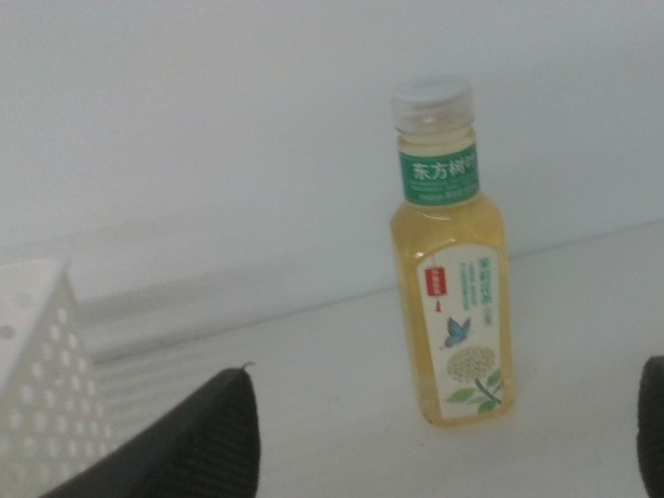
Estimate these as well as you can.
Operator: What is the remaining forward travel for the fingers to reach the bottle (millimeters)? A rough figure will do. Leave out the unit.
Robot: 207
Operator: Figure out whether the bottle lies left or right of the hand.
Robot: right
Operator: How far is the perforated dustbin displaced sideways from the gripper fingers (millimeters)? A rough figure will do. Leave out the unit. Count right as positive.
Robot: -185
